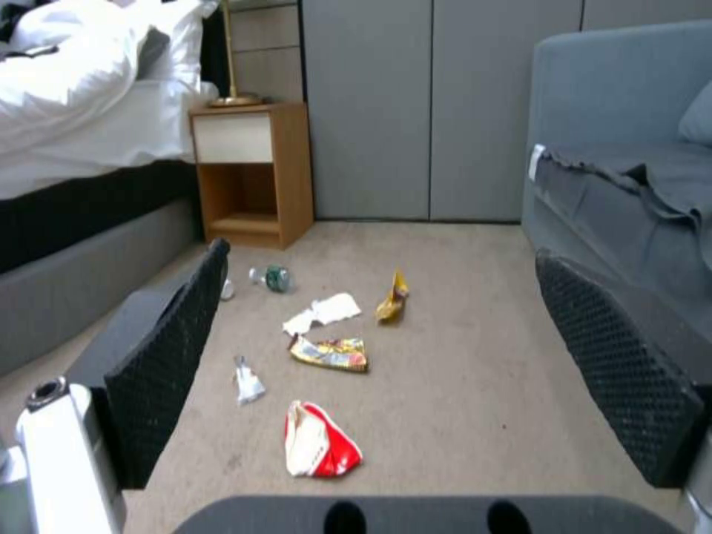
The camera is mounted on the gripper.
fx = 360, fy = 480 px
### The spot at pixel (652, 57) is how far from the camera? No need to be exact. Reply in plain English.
Looks like 115 centimeters.

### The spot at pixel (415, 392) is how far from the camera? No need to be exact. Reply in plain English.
Looks like 75 centimeters.

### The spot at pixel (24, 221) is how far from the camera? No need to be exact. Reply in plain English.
Looks like 88 centimeters.

